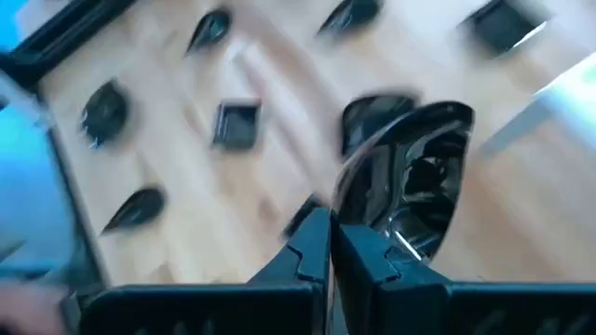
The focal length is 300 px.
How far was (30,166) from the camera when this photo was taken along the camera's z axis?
48.4 centimetres

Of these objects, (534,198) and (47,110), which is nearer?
(534,198)

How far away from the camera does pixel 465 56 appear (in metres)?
0.357

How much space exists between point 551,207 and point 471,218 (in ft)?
0.253

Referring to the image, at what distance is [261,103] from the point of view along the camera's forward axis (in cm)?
41.0

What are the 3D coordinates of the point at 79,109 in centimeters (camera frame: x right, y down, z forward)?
(-36.7, -9.6, 48.8)

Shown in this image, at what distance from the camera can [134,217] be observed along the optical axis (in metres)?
0.411

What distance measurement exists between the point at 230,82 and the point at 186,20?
0.142 meters

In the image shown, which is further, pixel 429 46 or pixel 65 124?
pixel 65 124

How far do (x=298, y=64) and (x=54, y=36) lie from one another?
0.444 m

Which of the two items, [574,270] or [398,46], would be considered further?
[398,46]

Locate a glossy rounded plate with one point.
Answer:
[410, 177]

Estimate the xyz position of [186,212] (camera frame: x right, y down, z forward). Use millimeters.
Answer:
(-157, 60, 404)

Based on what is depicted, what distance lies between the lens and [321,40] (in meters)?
0.407

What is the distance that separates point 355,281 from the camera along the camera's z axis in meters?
0.073

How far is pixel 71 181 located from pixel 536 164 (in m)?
0.627

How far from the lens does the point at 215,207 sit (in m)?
0.395

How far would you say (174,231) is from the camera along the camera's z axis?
403mm
